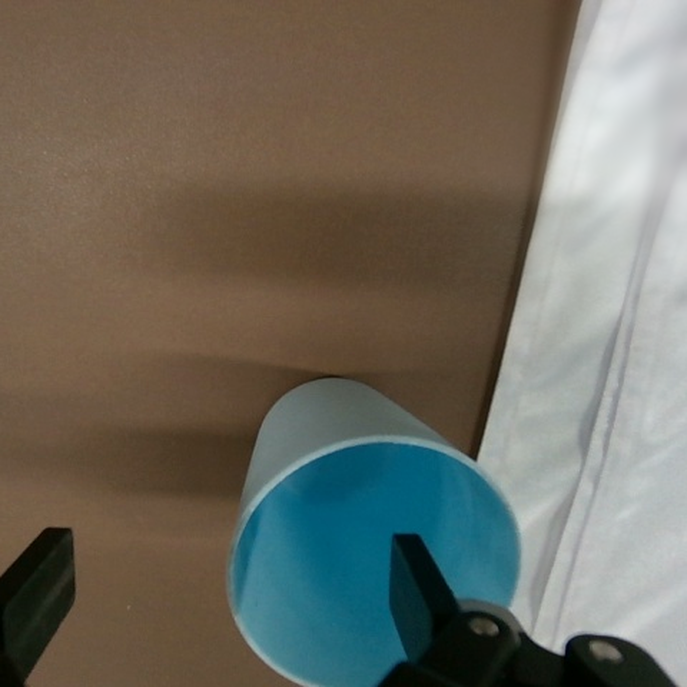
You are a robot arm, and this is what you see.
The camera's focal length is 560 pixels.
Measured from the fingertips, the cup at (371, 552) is 5.9 cm away.
